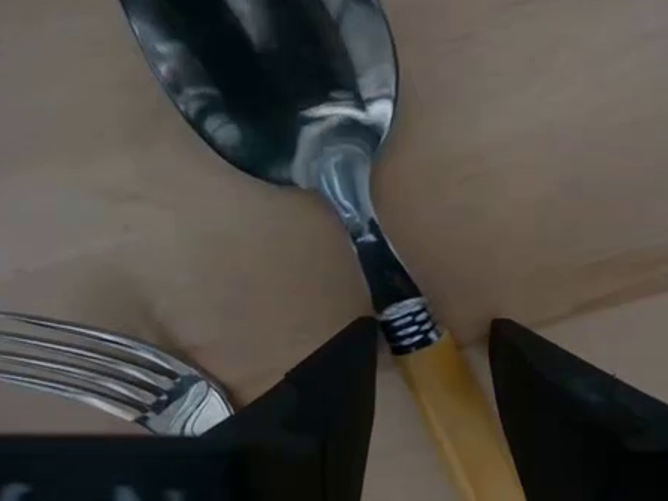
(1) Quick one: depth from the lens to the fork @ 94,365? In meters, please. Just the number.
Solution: 0.12
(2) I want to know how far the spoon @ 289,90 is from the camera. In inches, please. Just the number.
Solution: 4
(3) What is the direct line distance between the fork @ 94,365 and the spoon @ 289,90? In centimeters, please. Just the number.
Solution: 8
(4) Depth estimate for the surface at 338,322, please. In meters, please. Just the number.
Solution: 0.11
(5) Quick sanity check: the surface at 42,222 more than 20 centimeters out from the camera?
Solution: No
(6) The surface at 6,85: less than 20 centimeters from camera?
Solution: Yes
